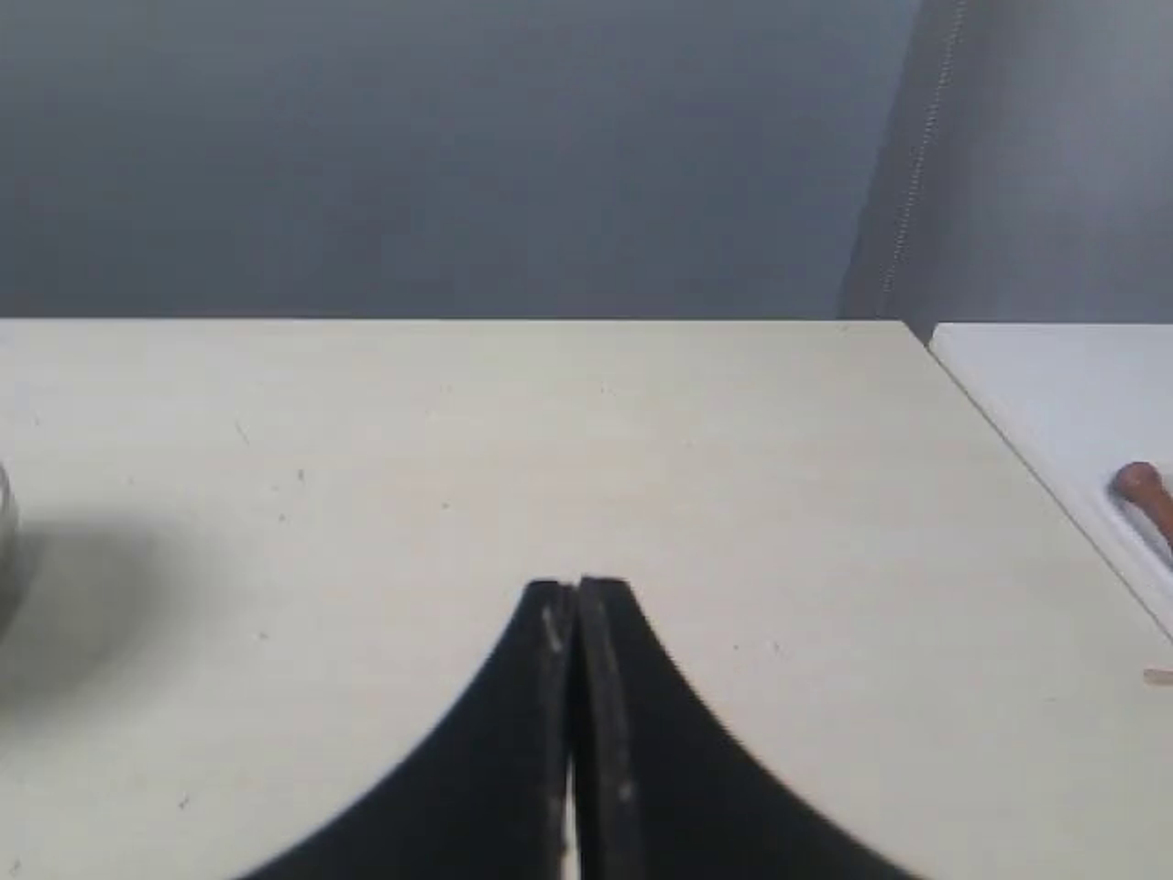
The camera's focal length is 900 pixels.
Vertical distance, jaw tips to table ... 242 mm
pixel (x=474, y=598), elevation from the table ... 0 mm
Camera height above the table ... 337 mm
